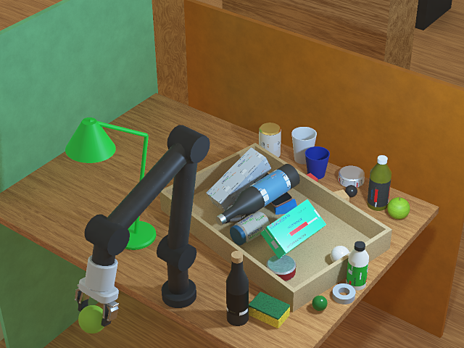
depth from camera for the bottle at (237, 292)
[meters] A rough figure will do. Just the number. 2.3
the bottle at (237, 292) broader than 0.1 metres nope
